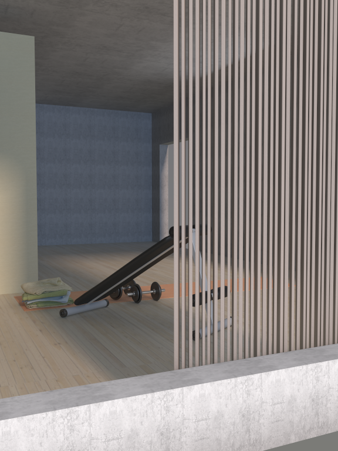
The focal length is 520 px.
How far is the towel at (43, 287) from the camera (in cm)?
459.0
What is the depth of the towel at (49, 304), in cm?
461.3
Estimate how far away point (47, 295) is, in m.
4.524
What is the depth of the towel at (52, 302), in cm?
461.3
